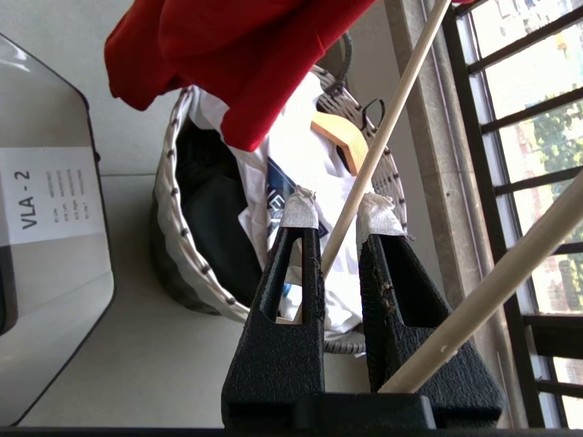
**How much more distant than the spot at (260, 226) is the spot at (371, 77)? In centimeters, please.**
43.5

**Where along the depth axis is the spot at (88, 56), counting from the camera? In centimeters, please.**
71.1

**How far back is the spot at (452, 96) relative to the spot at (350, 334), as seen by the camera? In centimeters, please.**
33.5

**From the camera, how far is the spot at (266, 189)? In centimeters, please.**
46.4

